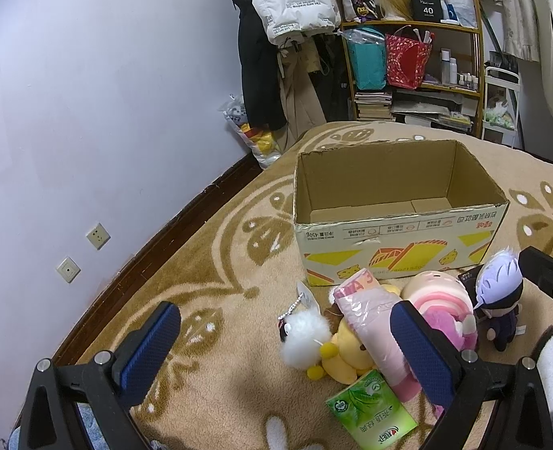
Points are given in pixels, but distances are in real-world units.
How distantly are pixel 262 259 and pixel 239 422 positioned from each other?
23.5cm

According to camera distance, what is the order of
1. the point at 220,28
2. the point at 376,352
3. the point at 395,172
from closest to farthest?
the point at 376,352 → the point at 395,172 → the point at 220,28

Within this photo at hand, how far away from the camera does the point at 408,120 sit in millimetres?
1075

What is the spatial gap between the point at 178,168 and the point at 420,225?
1.152 meters

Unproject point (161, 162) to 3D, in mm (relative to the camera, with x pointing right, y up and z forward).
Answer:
(-540, 296, 1054)

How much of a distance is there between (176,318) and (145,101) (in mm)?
1128

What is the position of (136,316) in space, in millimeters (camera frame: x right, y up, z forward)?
(-228, -146, 338)

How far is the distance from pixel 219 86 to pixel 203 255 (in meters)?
1.101

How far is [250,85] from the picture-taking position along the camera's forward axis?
3.497 ft

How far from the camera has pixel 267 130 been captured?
1.232 metres

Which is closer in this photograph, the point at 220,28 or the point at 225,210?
the point at 225,210

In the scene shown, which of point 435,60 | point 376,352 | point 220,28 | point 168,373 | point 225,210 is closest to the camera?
point 376,352

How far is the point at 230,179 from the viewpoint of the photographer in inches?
55.35

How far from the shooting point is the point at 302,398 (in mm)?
207

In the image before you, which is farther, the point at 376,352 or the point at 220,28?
the point at 220,28

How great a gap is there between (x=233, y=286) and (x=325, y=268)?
0.485ft

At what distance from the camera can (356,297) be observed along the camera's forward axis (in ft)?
0.648

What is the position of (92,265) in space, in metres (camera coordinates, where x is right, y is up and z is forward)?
(-0.817, -0.171, 0.870)

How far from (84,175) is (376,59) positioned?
1.356 metres

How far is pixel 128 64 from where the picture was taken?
29.98 inches

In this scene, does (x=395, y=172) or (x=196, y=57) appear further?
(x=196, y=57)

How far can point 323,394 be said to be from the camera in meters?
0.205

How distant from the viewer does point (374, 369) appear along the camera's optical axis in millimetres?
181
